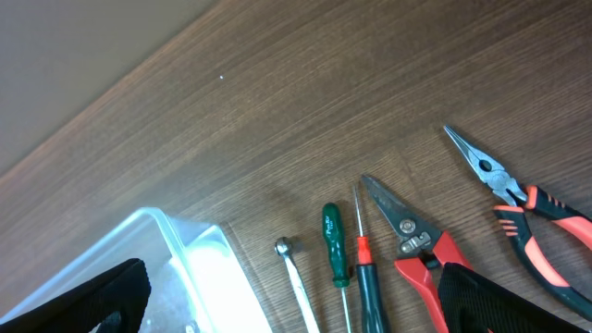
Bucketing x into two bins where bin 0 is the left half, which does the part of the container at (202, 301) fall in, column 0 or column 1?
Column 0
Would a gripper starting at the right edge of the image have less or more risk of hitting the container at (202, 301) than one at the left edge?
Less
